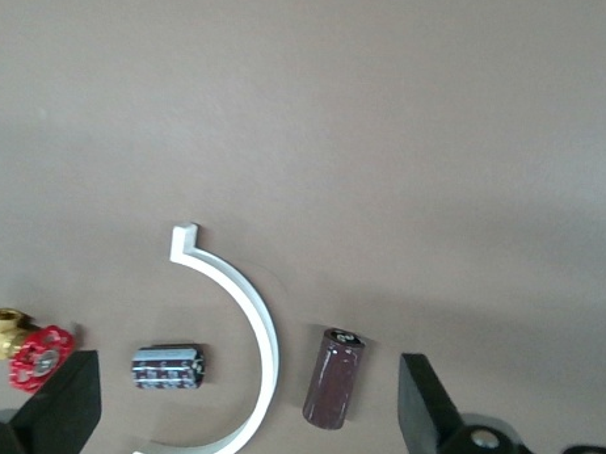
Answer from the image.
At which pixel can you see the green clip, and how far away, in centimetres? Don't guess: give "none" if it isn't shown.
none
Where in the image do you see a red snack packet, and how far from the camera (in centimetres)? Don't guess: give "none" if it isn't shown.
none
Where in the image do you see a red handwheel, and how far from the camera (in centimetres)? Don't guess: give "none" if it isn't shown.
[25, 347], 36 centimetres
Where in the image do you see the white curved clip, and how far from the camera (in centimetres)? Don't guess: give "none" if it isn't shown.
[251, 320], 35 centimetres
